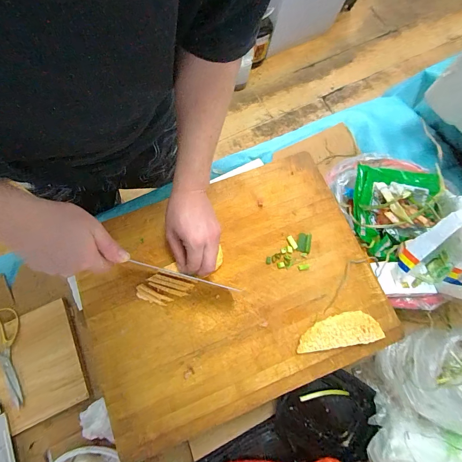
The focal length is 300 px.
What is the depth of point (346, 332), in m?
0.445
